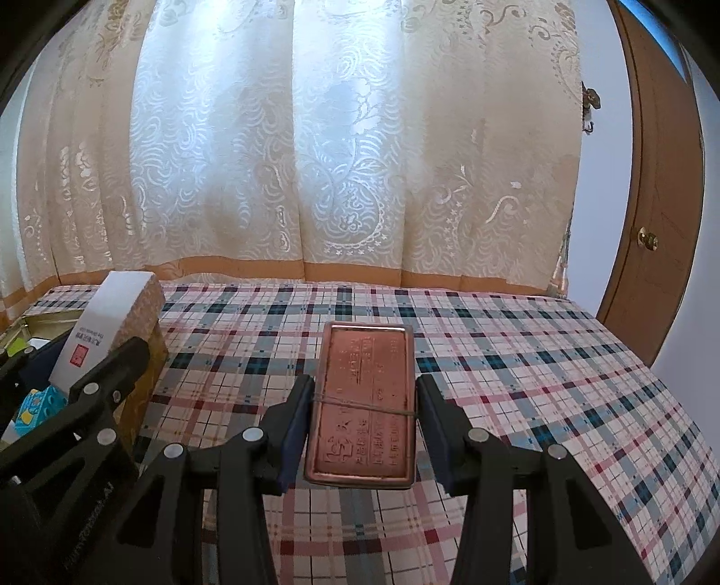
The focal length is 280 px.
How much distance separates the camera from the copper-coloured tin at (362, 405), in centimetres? 10.5
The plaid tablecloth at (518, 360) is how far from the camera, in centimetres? 28.6
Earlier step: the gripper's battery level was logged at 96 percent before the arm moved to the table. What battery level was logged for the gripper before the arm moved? The battery level was logged at 96 percent.
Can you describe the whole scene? A black gripper reaches over a surface covered with a checked cloth, with a coppery item between its fingers and a box of small items at the left. Pale patterned curtains hang behind, with light coming through them. A brown door with a round knob stands on the right.
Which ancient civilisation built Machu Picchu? The Inca civilisation built Machu Picchu.
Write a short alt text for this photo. Robot gripper at a checked-cloth table
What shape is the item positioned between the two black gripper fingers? It is a rectangle with rounded corners.
